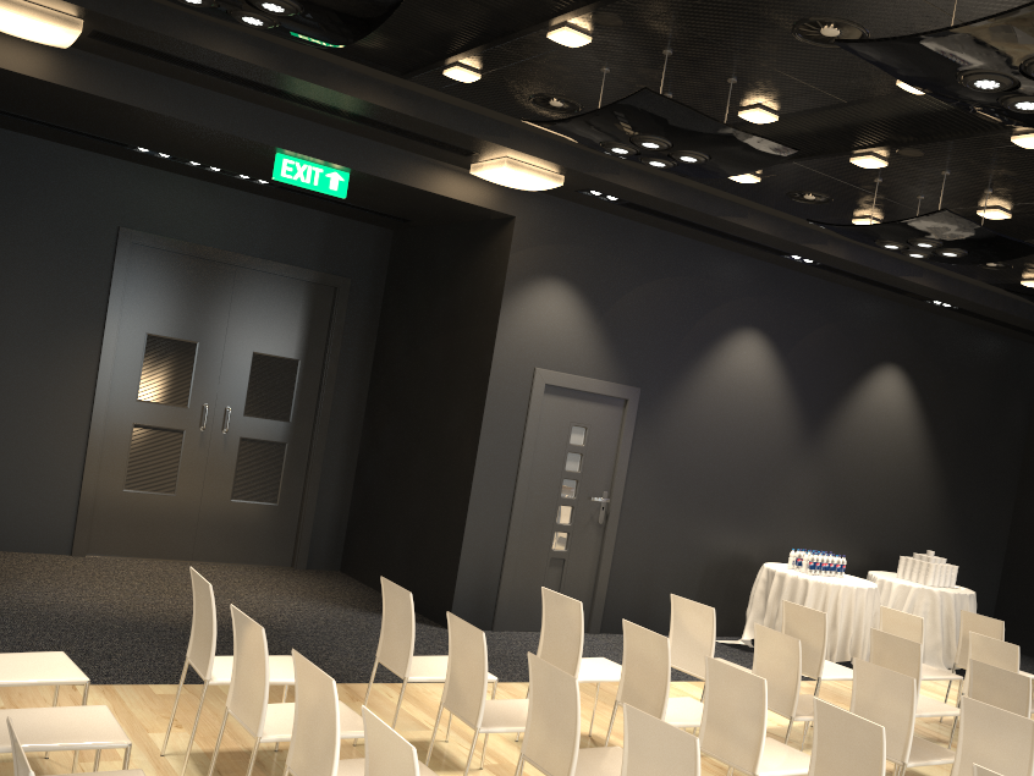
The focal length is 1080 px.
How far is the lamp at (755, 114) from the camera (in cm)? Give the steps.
Endpoints: (738, 115), (778, 115)
Actual size ≈ 22.6 cm
Size in the image = 778 - 738 = 40 px
Distance = focal length * actual size / size in the image = 1080 * 22.6 / 40 = 610.2 cm
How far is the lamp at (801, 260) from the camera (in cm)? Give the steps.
Endpoints: (787, 254), (818, 264)
Actual size ≈ 29.0 cm
Size in the image = sqrt((818 - 787)^2 + (264 - 254)^2) = 33 px
Distance = focal length * actual size / size in the image = 1080 * 29.0 / 33 = 949.1 cm
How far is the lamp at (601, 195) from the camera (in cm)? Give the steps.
Endpoints: (582, 190), (617, 200)
Actual size ≈ 27.8 cm
Size in the image = sqrt((617 - 582)^2 + (200 - 190)^2) = 36 px
Distance = focal length * actual size / size in the image = 1080 * 27.8 / 36 = 834.0 cm
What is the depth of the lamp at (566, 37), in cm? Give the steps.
Endpoints: (550, 29), (590, 43)
Actual size ≈ 21.0 cm
Size in the image = sqrt((590 - 550)^2 + (43 - 29)^2) = 42 px
Distance = focal length * actual size / size in the image = 1080 * 21.0 / 42 = 540.0 cm
